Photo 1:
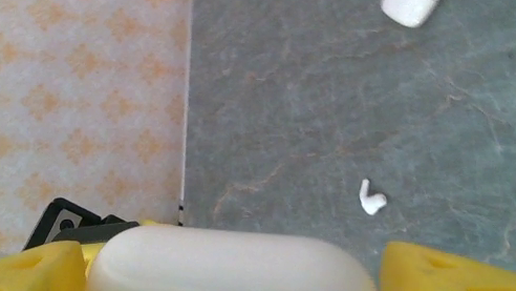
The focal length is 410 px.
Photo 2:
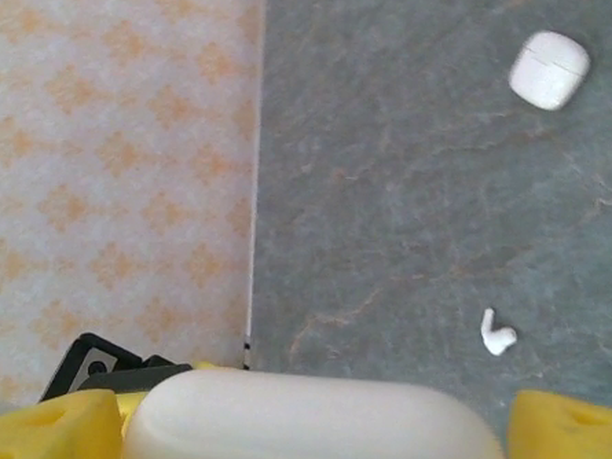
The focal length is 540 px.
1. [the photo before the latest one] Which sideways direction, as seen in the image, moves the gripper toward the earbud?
right
